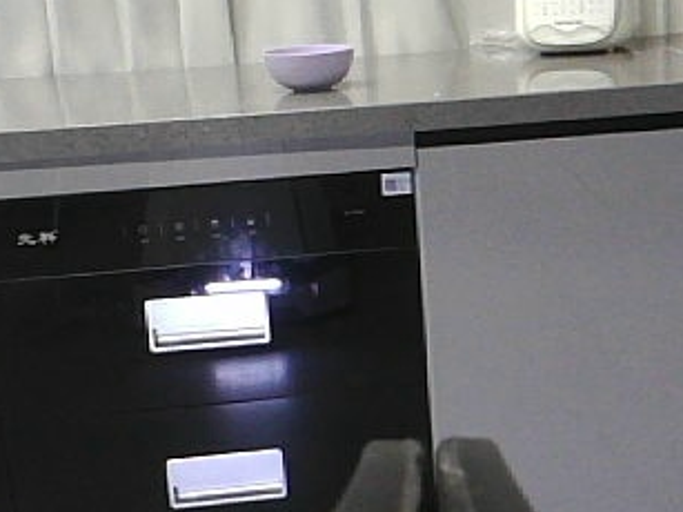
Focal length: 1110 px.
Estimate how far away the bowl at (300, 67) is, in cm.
155.4
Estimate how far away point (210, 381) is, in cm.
153.7
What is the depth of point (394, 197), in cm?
148.4
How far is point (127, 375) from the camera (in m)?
1.52
